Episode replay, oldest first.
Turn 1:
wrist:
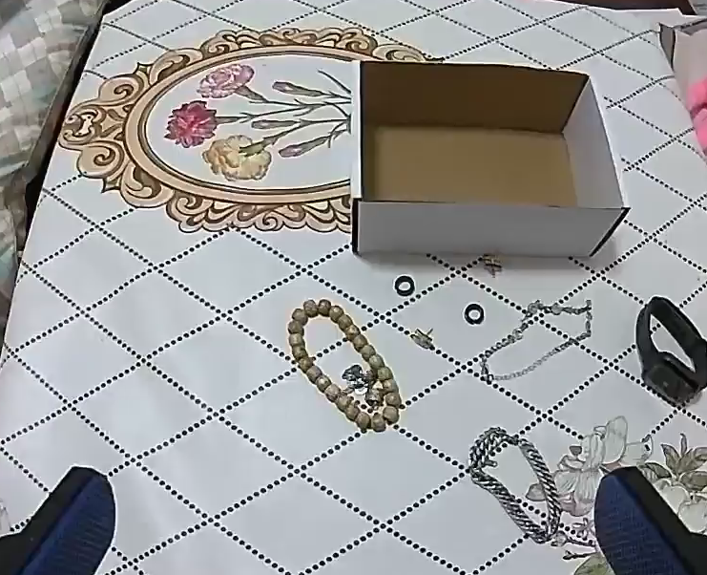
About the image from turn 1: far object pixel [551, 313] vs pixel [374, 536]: Pixel [551, 313]
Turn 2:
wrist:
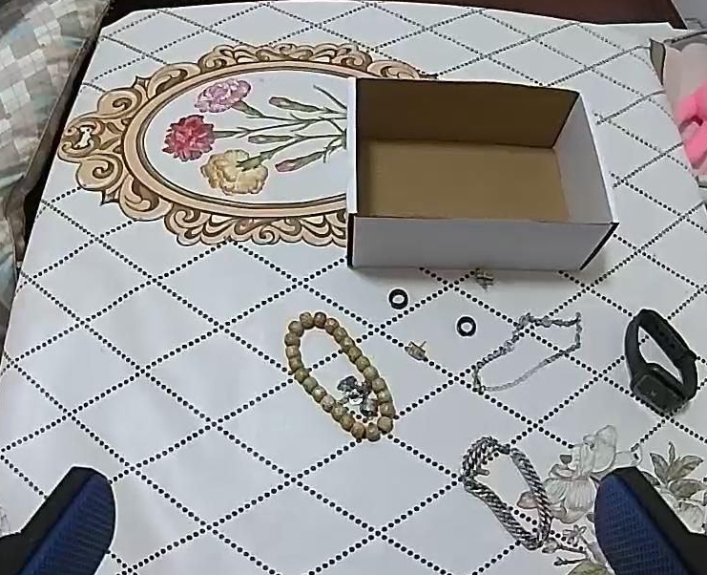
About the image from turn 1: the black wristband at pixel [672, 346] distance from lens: 384 mm
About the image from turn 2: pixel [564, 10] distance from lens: 1199 mm
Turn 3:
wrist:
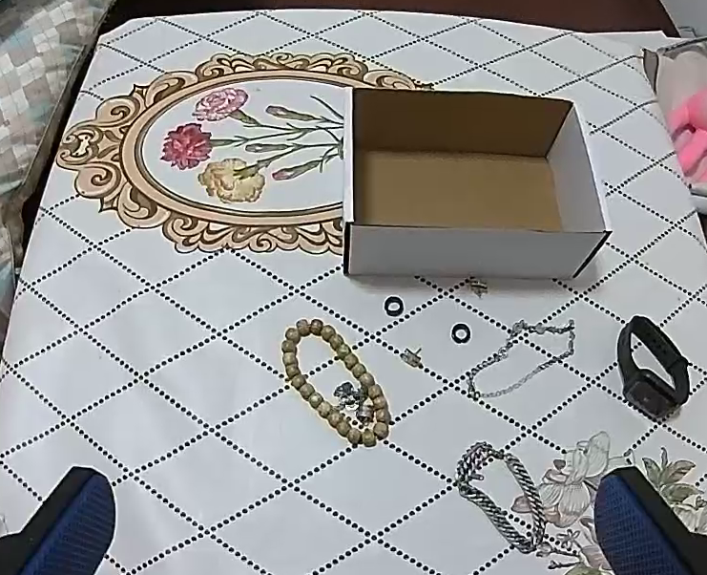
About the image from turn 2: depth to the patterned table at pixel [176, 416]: 368 mm
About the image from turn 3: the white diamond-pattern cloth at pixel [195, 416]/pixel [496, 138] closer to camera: The white diamond-pattern cloth at pixel [195, 416]
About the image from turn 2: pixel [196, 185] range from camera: 444 mm
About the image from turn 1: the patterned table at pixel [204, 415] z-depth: 361 mm
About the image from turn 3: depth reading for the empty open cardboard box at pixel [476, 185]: 459 mm
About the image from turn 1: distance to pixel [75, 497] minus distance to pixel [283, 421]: -269 mm
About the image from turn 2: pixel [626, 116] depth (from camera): 490 mm
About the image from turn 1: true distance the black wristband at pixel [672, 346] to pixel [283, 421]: 282 mm
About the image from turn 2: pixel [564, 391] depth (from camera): 383 mm
